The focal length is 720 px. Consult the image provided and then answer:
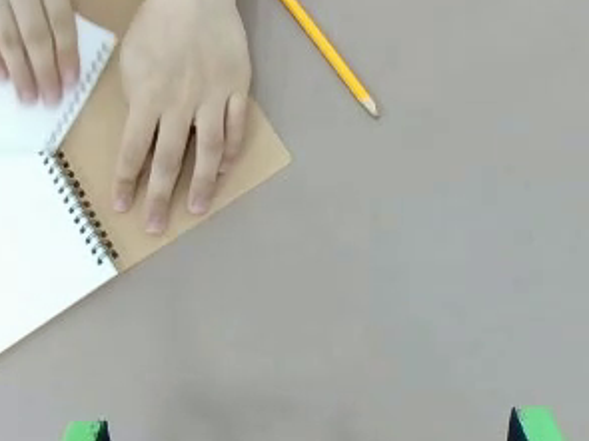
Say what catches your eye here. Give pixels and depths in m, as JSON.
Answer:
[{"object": "yellow pencil", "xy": [304, 22], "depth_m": 0.484}, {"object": "open spiral notebook", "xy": [16, 246], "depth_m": 0.484}]

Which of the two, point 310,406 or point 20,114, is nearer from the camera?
point 310,406

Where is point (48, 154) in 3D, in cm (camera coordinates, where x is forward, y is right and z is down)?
(49.0, -17.4, -4.6)

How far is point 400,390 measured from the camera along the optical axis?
44.2 centimetres

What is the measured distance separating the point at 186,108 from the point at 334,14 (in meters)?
0.127

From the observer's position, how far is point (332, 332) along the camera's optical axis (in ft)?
1.486

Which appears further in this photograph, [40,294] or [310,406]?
[40,294]

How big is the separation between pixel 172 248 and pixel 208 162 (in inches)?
2.49

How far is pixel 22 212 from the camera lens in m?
0.487

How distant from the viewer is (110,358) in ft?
1.530

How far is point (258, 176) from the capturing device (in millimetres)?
475

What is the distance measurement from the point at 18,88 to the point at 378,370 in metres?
0.304

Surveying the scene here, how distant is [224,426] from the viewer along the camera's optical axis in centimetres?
45.0

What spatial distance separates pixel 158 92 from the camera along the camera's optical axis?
44.5 centimetres

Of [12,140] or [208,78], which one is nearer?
[208,78]

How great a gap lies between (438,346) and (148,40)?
26.7 cm

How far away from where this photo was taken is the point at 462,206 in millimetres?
457

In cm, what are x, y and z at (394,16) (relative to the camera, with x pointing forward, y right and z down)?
(48.4, 7.0, -14.1)
